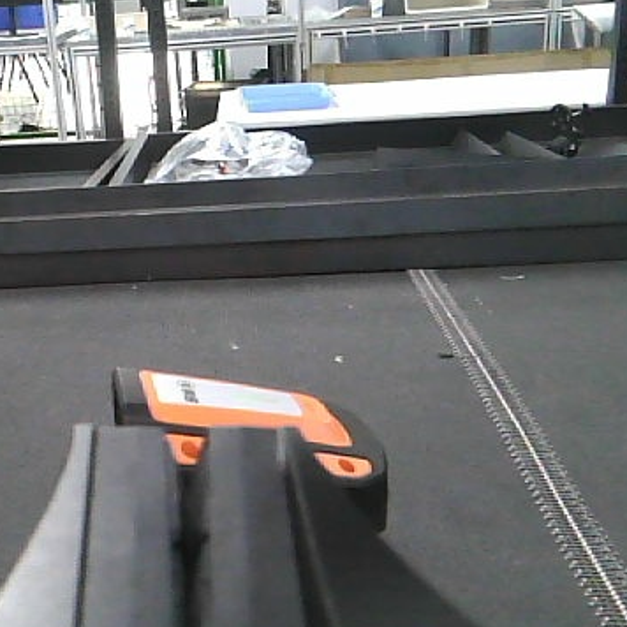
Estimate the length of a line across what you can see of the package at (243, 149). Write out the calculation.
Actual size ~ 26.0 cm
Edge pixels: (166, 155), (303, 146)
Apparent size = sqrt((303 - 166)**2 + (155 - 146)**2) = 137 px
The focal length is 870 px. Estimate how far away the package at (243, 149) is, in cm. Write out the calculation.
Depth = focal length * actual size / apparent size = 870 * 26.0 / 137 = 165.1 cm
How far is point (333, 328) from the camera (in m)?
0.787
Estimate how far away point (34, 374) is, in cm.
74.7
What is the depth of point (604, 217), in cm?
88.6
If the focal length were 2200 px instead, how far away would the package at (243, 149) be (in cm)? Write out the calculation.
Depth = focal length * actual size / apparent size = 2200 * 26.0 / 137 = 417.5 cm
